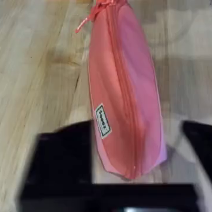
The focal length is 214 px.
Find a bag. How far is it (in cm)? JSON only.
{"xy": [123, 100], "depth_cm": 21.9}
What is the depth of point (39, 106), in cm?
30.3
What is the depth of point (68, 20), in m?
0.386
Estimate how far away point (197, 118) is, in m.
0.290
